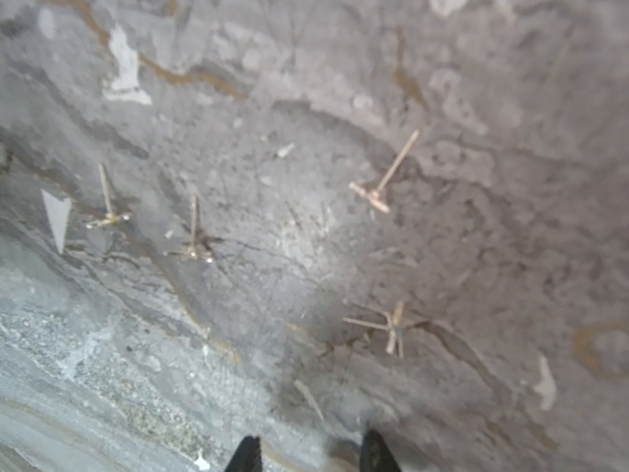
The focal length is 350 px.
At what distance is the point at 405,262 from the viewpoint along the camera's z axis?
0.230 feet

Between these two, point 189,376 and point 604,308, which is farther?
point 189,376

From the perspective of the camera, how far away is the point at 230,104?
69 millimetres

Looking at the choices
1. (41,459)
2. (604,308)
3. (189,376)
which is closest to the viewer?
(604,308)

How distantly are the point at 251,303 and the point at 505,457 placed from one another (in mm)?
70

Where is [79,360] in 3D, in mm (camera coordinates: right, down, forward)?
(-86, 43, 127)

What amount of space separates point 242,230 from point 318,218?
19mm

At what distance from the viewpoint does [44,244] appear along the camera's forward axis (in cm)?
10.6

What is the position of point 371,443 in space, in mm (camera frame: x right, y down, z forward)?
(14, 49, 85)

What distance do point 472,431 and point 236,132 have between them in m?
0.082

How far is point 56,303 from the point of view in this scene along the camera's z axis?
117mm

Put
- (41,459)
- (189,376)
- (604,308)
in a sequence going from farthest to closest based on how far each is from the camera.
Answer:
(41,459) → (189,376) → (604,308)

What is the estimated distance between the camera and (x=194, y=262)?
89mm

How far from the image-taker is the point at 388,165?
64mm

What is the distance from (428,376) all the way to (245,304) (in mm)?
47

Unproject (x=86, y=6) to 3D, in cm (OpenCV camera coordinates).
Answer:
(-4.5, -4.2, 7.1)

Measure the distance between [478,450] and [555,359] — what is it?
0.031 metres

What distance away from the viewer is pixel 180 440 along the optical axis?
0.417 feet

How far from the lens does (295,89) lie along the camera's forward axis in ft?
0.210

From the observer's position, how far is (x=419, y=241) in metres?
0.067

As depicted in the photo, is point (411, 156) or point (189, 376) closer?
point (411, 156)

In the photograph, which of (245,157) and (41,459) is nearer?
(245,157)

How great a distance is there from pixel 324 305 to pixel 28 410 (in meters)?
0.173
